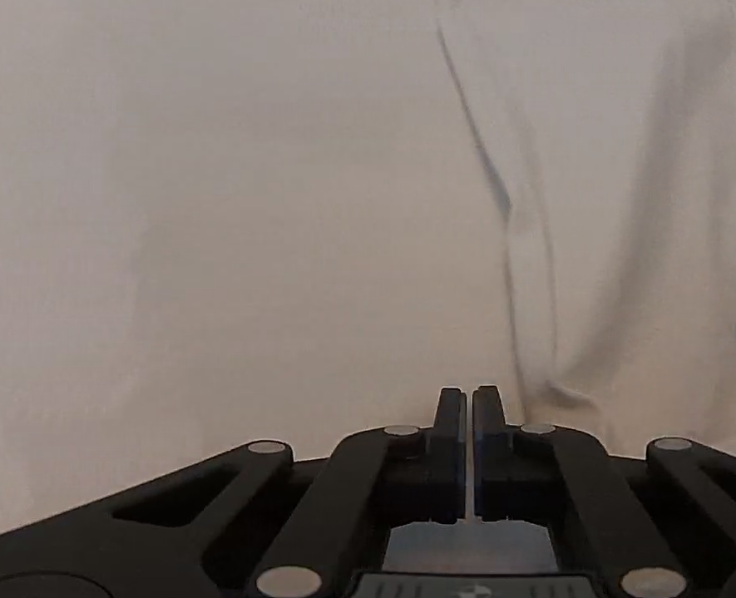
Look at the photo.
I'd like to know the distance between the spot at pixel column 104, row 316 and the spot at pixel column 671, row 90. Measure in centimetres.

about 21.8 cm

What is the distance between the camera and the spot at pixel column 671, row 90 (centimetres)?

about 21.4 cm

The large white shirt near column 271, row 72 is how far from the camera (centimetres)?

about 20.0 cm

